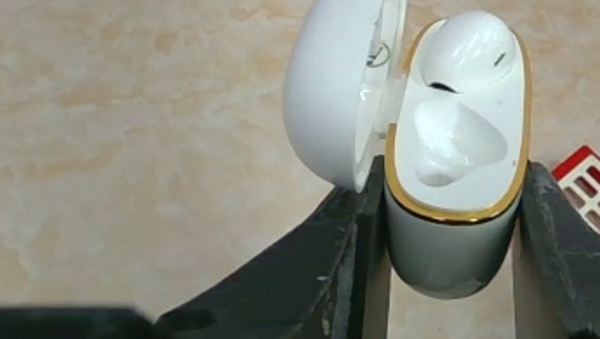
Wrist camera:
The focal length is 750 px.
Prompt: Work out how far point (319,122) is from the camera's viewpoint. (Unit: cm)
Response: In camera coordinates, point (319,122) has a depth of 11.1 cm.

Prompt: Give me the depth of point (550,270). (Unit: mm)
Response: The distance between the lens and point (550,270) is 92 mm.

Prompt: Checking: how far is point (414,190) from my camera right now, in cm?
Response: From the viewpoint of this photo, point (414,190) is 11.4 cm away.

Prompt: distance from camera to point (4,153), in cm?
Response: Measured from the camera, point (4,153) is 50.5 cm away.

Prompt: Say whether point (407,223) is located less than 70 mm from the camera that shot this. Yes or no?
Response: No

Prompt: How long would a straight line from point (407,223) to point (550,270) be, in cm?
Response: Point (550,270) lies at a distance from point (407,223) of about 2.8 cm.

